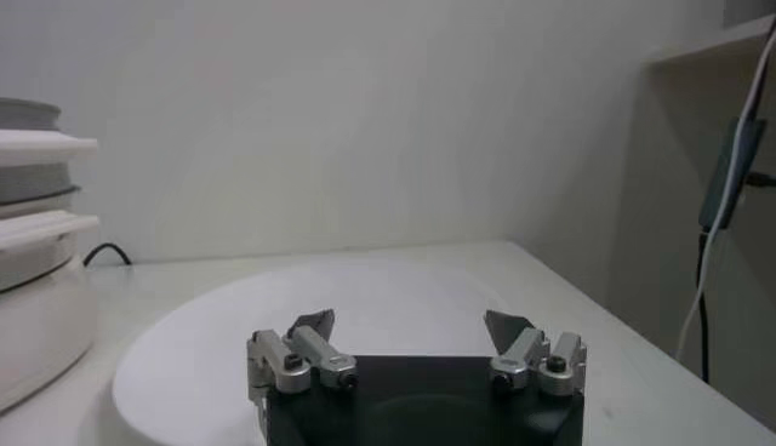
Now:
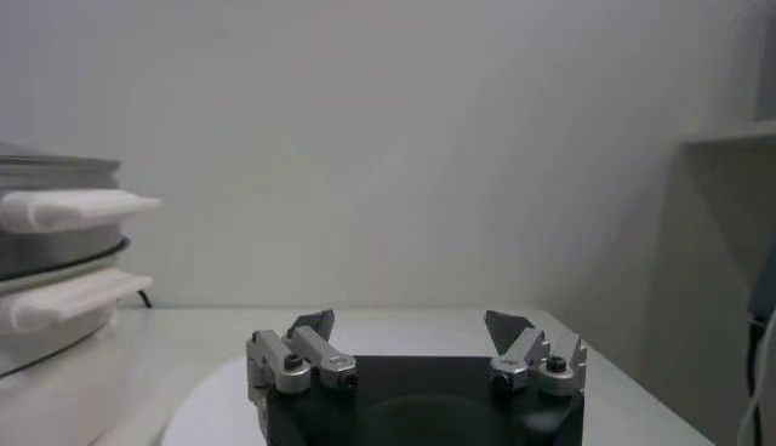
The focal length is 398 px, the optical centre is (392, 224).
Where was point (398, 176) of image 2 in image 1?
[359, 117]
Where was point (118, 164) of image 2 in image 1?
[53, 107]
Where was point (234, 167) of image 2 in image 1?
[194, 119]
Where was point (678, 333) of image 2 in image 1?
[646, 256]
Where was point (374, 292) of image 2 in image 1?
[345, 235]
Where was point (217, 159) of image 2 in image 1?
[176, 112]
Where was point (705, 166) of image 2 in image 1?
[670, 87]
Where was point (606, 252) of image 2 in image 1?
[573, 181]
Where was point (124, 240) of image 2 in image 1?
[74, 186]
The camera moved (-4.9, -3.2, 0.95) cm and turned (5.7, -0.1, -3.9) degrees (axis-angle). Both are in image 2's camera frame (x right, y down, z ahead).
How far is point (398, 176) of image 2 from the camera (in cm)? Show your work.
Same point in image 1: (359, 117)
Lens distortion: small
Corrected for the turn = (359, 117) rotated by (-5.7, 0.1, 3.9) degrees = (366, 157)
Shift in x = 366 − 398 = -32 px
Pixels from centre = 366 − 392 = -26 px
Depth = (focal length × move right − pixels from centre × move ahead) ÷ shift = (398 × (-4.9) − (-26) × 0.95) ÷ (-32) = (-1950.2 − (-24.7)) ÷ (-32) = -1925.5 ÷ (-32) = 60.2 cm
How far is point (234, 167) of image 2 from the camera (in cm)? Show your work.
Same point in image 1: (194, 119)
Lens distortion: small
Corrected for the turn = (194, 119) rotated by (-5.7, 0.1, 3.9) degrees = (205, 148)
Shift in x = 205 − 234 = -29 px
Pixels from centre = 205 − 392 = -187 px
Depth = (focal length × move right − pixels from centre × move ahead) ÷ shift = (398 × (-4.9) − (-187) × 0.95) ÷ (-29) = (-1950.2 − (-177.65)) ÷ (-29) = -1772.55 ÷ (-29) = 61.1 cm
